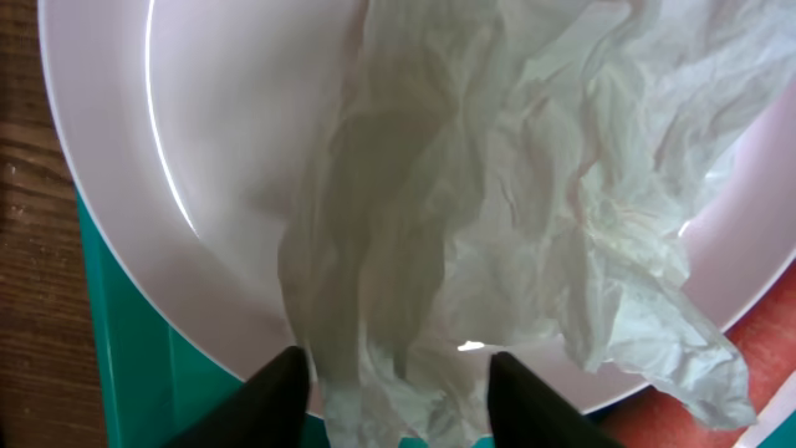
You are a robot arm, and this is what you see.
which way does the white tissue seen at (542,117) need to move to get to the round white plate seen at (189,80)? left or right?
left
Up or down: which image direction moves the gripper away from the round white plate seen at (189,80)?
down
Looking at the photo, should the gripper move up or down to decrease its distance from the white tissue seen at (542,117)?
up
